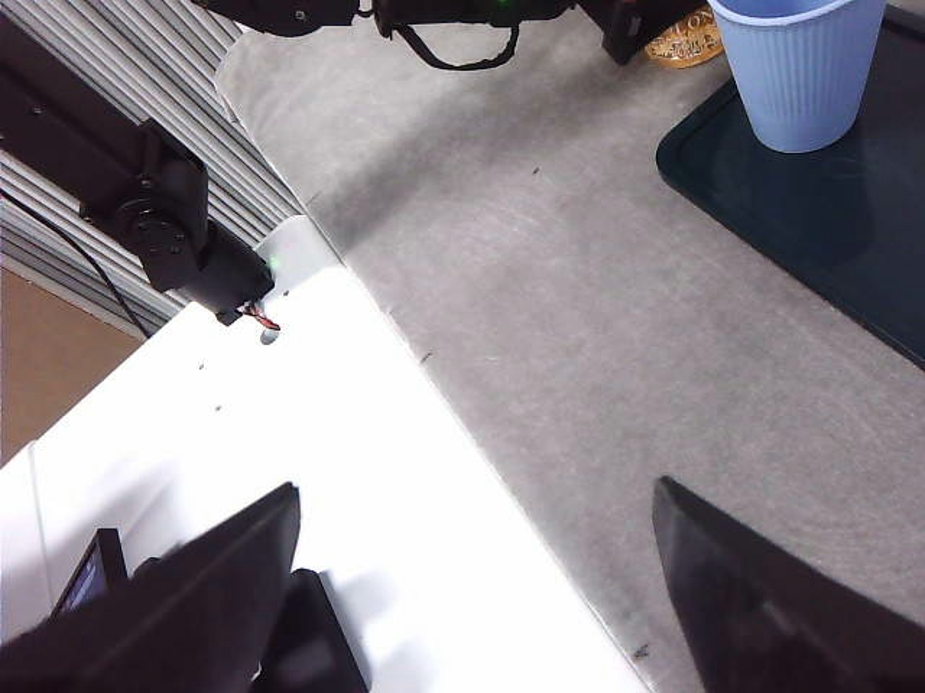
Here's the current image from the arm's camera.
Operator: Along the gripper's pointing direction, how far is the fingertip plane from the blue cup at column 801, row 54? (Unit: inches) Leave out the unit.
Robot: 9.1
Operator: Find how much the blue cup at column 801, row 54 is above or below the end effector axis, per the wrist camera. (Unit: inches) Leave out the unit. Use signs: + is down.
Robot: -3.5
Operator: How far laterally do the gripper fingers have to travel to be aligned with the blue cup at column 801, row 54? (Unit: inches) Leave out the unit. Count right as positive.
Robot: 6.0
